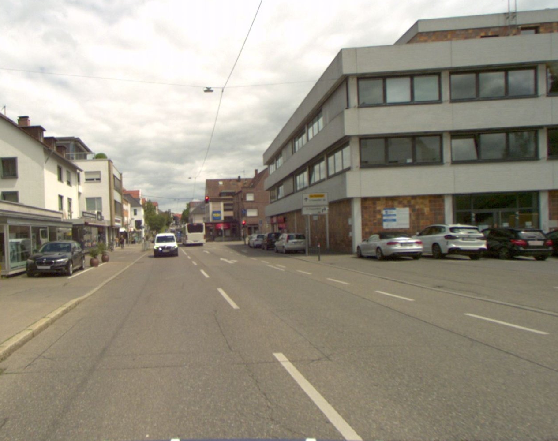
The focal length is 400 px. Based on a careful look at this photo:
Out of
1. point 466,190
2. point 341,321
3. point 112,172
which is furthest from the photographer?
point 112,172

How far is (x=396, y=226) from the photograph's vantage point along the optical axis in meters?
26.5

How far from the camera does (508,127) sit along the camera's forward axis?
2750 centimetres

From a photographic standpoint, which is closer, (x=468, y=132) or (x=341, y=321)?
(x=341, y=321)

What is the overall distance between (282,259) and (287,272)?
7.95m

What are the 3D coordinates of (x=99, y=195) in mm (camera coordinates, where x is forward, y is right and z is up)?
(44580, -21483, 3139)

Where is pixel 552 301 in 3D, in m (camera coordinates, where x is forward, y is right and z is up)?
(10.01, 5.39, -1.73)

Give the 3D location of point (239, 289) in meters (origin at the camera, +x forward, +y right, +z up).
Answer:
(11.53, -1.24, -1.98)

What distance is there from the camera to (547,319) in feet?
27.5

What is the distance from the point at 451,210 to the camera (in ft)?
88.7

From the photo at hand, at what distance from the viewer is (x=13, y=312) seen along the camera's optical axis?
23.8 ft

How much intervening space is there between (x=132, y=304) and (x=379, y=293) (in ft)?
20.8

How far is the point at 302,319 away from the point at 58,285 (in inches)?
369

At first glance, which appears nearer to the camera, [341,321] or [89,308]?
[341,321]

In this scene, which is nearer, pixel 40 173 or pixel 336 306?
pixel 336 306

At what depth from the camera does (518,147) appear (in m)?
33.7

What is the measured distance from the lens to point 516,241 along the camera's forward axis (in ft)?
71.3

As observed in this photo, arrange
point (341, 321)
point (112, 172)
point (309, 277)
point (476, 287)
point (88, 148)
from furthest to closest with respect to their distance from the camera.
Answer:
point (88, 148), point (112, 172), point (309, 277), point (476, 287), point (341, 321)

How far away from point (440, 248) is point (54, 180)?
92.0 ft

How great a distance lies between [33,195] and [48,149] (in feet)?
12.8

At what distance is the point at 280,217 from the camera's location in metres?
49.0

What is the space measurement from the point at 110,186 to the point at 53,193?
50.0 feet

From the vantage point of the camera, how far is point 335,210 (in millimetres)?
29821
